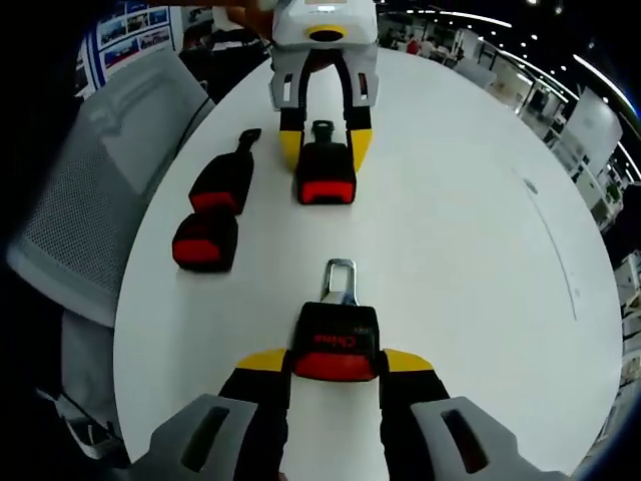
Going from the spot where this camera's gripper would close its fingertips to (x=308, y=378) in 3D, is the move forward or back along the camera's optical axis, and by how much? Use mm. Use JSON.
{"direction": "back", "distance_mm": 21}

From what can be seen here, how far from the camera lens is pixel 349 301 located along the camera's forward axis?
150mm

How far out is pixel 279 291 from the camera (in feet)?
0.513

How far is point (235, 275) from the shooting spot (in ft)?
0.527

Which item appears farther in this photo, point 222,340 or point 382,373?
point 222,340

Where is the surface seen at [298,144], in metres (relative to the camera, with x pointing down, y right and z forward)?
(-0.100, -0.027, 0.186)

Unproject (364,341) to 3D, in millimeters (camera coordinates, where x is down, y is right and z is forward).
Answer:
(51, 20, 108)

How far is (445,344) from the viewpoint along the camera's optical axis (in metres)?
0.139

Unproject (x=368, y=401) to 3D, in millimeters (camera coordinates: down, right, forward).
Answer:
(107, 29, 119)

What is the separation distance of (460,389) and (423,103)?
0.511 meters

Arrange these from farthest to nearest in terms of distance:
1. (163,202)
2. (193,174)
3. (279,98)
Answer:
(193,174) → (163,202) → (279,98)

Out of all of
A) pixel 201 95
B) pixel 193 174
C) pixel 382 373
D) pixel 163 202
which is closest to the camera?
pixel 382 373

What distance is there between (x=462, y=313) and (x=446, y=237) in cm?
7.5

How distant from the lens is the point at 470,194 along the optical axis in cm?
22.0

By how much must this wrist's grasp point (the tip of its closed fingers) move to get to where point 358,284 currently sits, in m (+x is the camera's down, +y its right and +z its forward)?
(-0.035, 0.020, 0.036)

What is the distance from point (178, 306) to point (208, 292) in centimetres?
3.3

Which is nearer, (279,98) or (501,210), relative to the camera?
(279,98)

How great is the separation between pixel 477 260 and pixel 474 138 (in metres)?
0.297

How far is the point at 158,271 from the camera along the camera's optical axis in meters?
0.157

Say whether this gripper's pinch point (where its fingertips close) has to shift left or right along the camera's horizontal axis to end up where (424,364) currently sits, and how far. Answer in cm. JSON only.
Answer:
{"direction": "right", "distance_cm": 4.1}

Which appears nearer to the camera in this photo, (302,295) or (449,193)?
(302,295)

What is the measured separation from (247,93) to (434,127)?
15.34 inches

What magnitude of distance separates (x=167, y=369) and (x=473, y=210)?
348mm

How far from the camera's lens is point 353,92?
156mm

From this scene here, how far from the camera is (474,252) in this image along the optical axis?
7.06 inches

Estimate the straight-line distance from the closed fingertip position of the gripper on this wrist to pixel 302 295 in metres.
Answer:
0.046

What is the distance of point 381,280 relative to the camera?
0.164 meters
